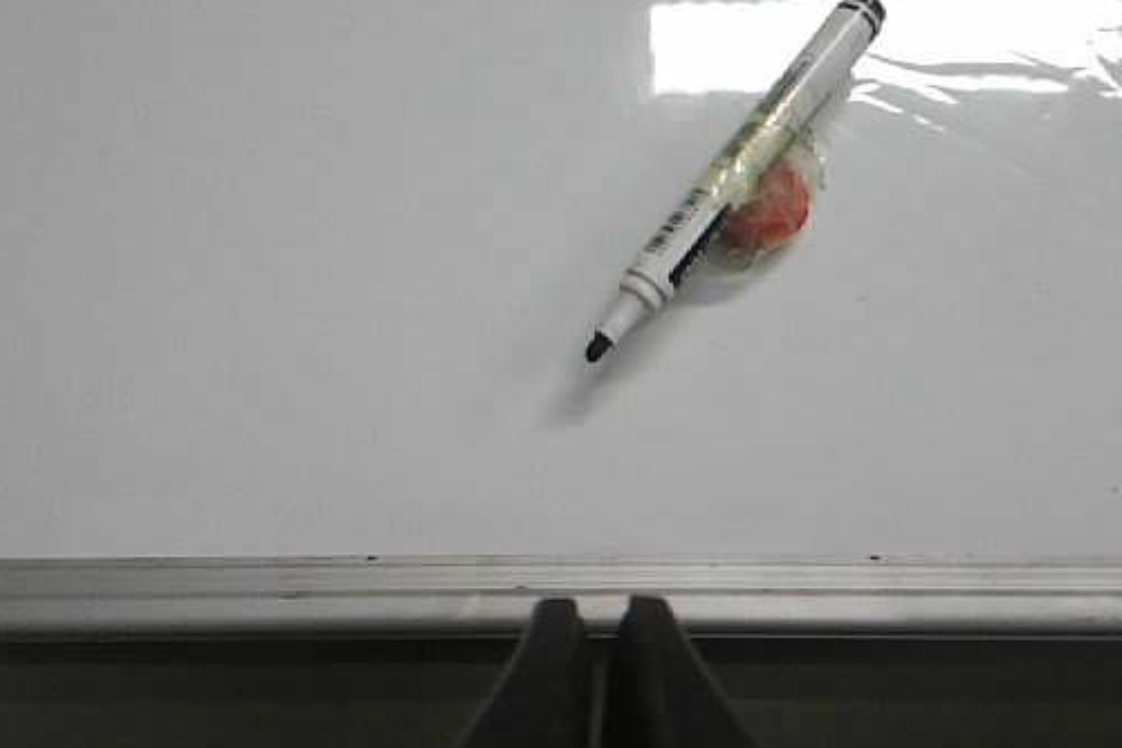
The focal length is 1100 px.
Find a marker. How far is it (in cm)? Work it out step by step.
Location: (817, 73)
Endpoints: (589, 357), (876, 0)
Apparent span = sqrt((876 - 589)^2 + (357 - 0)^2) = 458 px
True span ≈ 13.4 cm
Distance = focal length * true span / apparent span = 1100 * 13.4 / 458 = 32.2 cm
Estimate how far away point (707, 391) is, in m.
0.315
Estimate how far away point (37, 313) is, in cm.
31.4
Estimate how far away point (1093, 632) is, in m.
0.299
